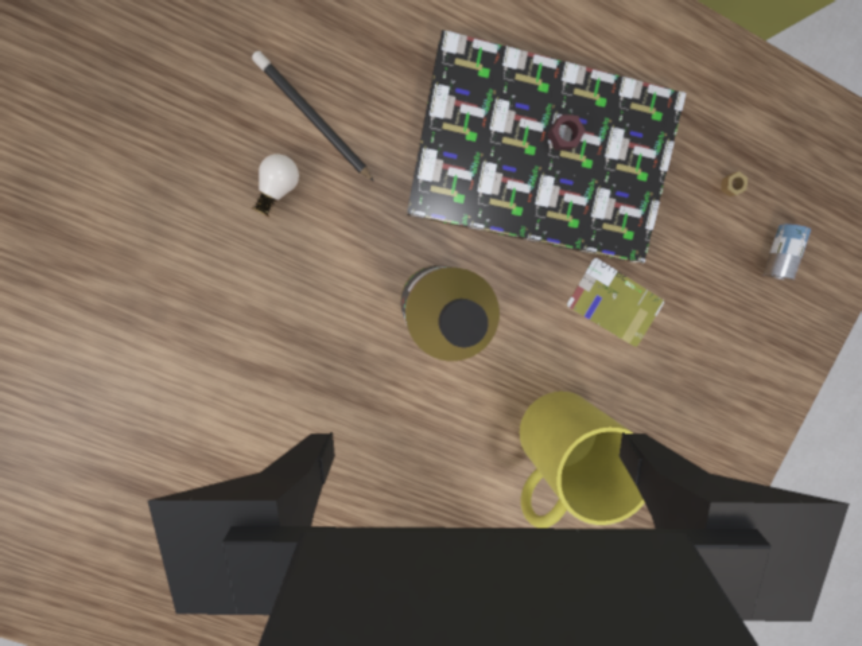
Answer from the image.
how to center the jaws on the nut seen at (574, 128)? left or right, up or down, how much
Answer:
Right 10.1cm, up 11.8cm.
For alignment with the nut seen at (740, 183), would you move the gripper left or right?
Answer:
Right.
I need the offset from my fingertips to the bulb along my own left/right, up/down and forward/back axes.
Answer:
Left 15.2cm, up 7.5cm, forward 26.7cm.
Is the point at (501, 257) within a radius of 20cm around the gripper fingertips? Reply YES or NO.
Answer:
NO.
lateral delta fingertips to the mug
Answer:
Right 12.8cm.
